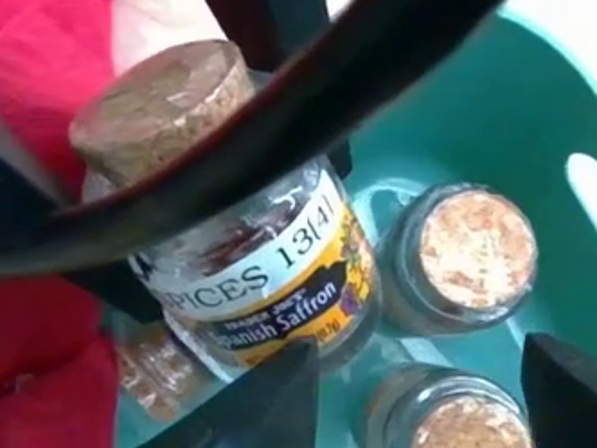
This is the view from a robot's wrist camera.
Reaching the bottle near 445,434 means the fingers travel 0.01 m to the right, 0.03 m down and 0.02 m forward.
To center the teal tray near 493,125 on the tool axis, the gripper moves 0.03 m to the right and 0.03 m up.
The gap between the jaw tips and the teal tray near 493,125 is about 0.09 m.
